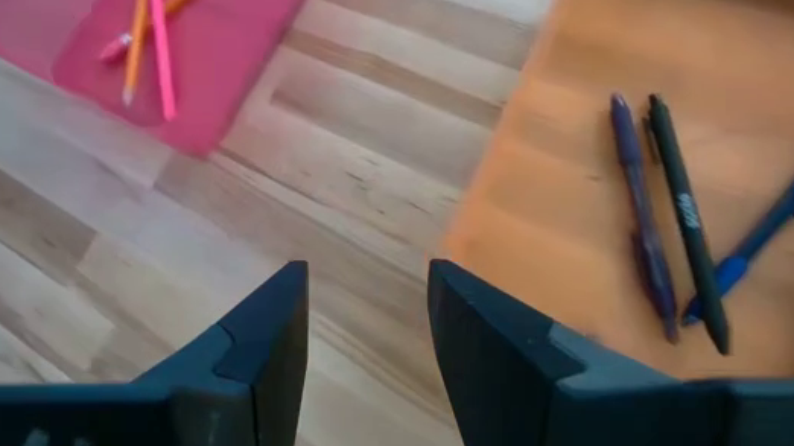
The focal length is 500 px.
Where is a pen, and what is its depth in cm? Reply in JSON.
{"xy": [660, 124], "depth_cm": 28.0}
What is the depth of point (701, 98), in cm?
28.8
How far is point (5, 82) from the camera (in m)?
0.396
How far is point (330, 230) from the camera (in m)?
0.312
